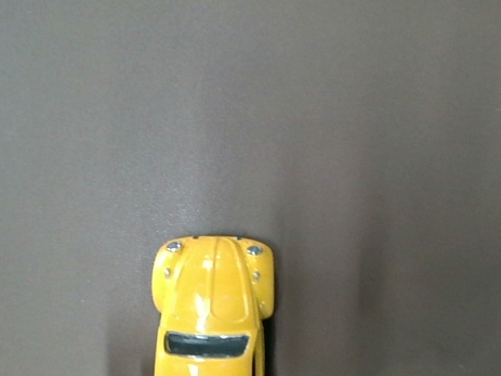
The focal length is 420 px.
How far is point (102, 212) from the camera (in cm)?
17.9
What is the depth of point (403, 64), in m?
0.173
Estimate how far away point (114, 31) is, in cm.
17.8
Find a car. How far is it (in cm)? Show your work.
Pixel: (213, 344)
Edges: (155, 365), (264, 366)
Size in pixels = sqrt((264 - 155)^2 + (366 - 365)^2) = 109 px
Physical size: about 3.8 cm
Depth = focal length * physical size / size in pixels = 420 * 3.8 / 109 = 14.6 cm
